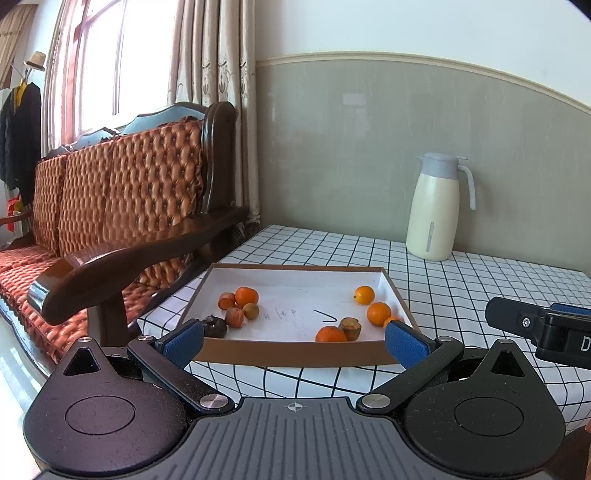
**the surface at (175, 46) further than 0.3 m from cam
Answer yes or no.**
Yes

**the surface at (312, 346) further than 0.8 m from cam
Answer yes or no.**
No

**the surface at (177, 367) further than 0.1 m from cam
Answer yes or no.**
No

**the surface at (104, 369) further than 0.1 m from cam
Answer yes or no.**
No

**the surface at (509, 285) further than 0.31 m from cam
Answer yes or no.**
Yes

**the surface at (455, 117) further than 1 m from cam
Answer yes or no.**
No

